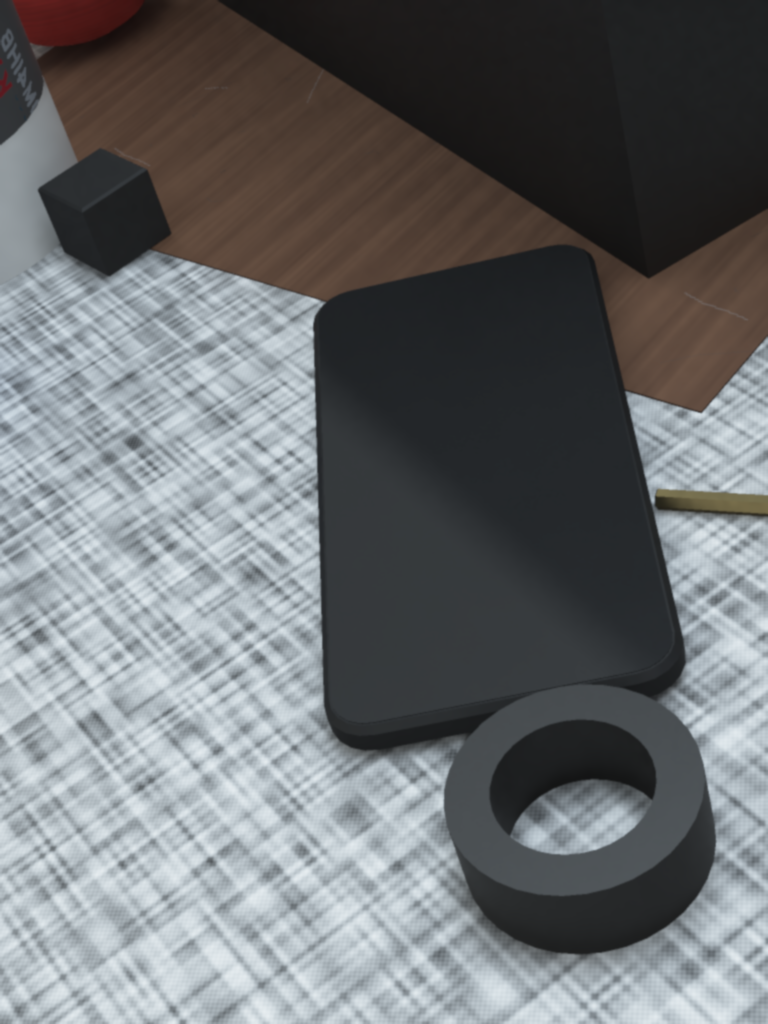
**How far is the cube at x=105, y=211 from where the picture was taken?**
0.536 m.

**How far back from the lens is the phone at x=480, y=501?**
0.423 m.

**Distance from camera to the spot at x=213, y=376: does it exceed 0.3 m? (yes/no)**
Yes.

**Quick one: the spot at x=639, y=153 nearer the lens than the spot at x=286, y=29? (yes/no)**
Yes.

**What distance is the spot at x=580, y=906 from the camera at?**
0.328 m.

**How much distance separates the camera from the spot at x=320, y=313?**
0.493 m.

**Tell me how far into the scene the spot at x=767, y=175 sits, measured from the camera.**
0.487 m.

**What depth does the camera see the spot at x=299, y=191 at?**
0.557 m.

